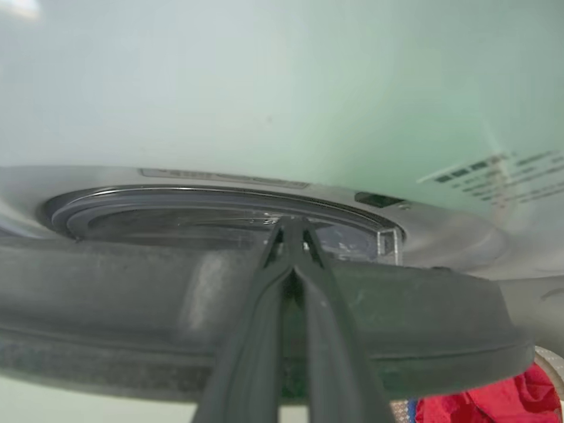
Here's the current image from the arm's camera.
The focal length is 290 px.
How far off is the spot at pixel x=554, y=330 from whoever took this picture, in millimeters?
about 434 mm
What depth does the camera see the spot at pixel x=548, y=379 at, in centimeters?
about 33.8 cm
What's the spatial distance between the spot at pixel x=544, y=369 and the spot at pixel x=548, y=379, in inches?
about 0.5 in
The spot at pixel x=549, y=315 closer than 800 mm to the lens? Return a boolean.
true
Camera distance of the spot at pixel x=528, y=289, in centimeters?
about 46.8 cm
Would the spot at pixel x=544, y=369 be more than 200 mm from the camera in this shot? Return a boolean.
true
